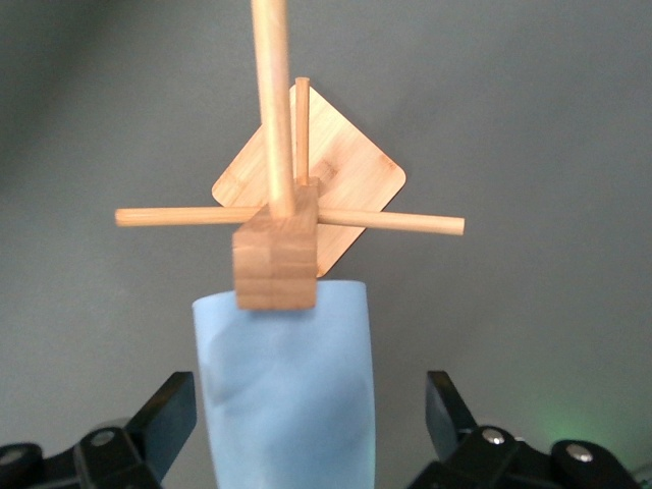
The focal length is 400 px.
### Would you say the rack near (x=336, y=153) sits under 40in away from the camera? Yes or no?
Yes.

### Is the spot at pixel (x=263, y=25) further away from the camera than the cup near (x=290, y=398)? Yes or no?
No.

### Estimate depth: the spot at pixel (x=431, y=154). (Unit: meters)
0.446m.

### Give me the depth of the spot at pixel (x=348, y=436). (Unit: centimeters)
15.3cm.

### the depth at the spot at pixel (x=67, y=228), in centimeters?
45.4cm.

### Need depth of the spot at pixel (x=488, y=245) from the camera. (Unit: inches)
18.5in.

